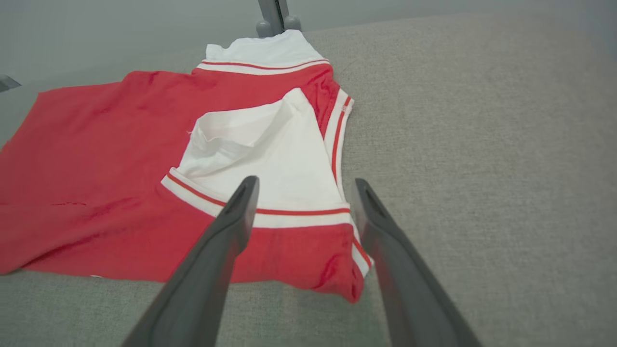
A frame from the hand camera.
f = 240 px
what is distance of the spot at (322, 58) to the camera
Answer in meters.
0.261 m
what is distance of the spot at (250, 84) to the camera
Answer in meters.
0.261 m
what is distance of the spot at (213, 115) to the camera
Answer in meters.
0.213 m
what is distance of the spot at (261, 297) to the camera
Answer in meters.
0.160 m
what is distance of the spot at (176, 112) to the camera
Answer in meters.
0.256 m
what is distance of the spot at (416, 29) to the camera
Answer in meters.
0.281 m
